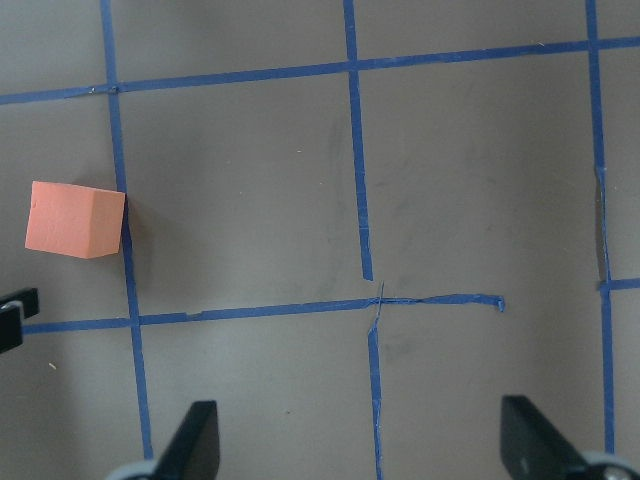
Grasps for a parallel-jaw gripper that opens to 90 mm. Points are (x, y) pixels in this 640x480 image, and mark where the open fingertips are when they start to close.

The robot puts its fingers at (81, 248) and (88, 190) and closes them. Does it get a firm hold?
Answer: No

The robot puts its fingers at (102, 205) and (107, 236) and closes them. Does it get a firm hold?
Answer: No

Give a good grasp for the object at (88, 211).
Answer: [[69, 174], [93, 263]]

